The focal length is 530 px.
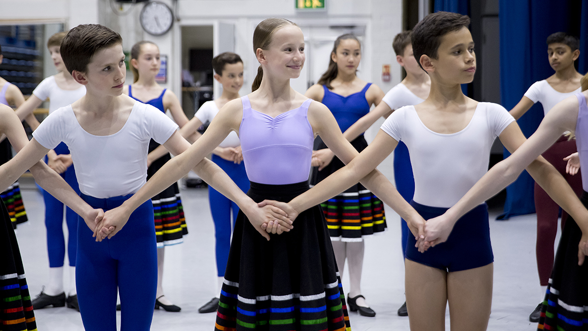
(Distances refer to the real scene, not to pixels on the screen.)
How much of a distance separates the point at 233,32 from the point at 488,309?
691 centimetres

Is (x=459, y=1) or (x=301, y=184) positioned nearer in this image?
(x=301, y=184)

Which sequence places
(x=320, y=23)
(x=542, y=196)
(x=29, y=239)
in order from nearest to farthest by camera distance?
(x=542, y=196) → (x=29, y=239) → (x=320, y=23)

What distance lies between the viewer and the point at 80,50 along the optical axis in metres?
1.73

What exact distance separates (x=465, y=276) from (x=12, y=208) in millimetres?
2986

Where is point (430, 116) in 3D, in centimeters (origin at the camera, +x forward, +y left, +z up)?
(168, -43, 15)

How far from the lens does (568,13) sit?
5.52 meters

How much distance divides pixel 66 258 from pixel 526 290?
3.70m

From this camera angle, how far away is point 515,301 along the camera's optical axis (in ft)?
11.0

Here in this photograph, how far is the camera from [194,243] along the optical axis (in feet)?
16.4

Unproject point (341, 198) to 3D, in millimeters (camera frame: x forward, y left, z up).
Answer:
(3167, -282, -195)

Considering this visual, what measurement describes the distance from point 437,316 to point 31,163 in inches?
55.0

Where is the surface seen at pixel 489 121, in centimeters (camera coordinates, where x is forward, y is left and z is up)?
(165, -60, 13)

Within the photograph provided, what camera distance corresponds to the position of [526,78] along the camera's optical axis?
578 cm

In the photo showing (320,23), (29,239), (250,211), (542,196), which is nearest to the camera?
(250,211)

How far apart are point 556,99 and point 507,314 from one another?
130 cm

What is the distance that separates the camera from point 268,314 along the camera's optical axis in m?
1.64

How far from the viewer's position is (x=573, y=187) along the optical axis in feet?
9.70

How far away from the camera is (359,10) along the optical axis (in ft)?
25.6

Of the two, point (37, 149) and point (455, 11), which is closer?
point (37, 149)

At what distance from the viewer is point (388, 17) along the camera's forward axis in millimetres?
7583

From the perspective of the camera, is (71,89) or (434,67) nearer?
(434,67)

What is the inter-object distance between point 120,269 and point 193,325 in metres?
1.34
